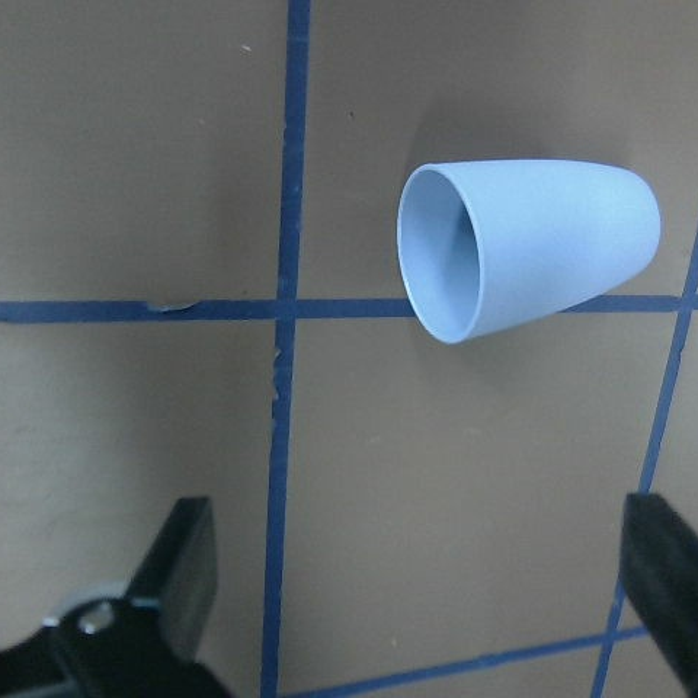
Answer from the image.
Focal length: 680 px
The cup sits 14.5 centimetres from the gripper's fingertips.
